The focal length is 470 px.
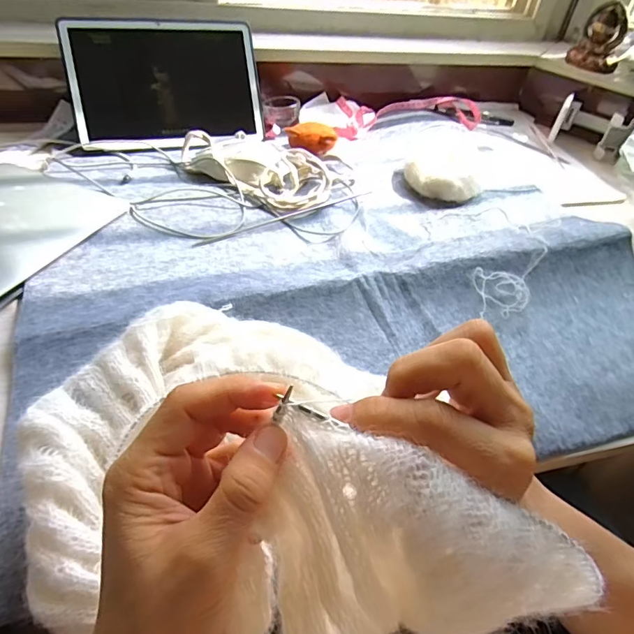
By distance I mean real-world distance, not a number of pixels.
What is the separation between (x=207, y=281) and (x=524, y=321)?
0.303 meters

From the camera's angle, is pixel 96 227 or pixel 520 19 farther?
pixel 520 19

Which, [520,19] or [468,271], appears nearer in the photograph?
[468,271]

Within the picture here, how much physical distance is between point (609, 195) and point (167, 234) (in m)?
0.589

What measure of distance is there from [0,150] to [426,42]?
64.8 centimetres

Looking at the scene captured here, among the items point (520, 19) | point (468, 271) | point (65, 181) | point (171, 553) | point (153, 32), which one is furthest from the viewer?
point (520, 19)

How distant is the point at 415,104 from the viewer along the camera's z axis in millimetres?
767

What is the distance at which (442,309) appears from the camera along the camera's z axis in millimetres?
440

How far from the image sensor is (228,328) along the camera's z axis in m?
0.342

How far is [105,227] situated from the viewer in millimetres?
484

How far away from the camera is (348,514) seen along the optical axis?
0.176 m

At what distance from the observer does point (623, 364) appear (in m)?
0.409

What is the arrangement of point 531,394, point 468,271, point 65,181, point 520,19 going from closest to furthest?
point 531,394 < point 468,271 < point 65,181 < point 520,19

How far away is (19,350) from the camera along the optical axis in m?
0.362

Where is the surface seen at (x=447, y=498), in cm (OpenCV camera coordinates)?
(4.7, 6.5, 16.5)

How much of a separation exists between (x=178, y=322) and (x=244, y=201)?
25.4 centimetres

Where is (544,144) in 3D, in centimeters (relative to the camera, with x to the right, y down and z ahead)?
(35.9, -27.3, 73.6)

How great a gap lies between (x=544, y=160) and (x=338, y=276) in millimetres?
452

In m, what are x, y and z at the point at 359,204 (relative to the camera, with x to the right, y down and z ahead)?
(0.052, -0.135, 0.562)

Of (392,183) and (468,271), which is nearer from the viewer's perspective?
(468,271)

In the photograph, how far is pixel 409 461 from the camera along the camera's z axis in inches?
6.64

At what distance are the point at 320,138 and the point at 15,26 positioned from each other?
44.6 cm

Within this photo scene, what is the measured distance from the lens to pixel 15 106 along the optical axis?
2.530ft
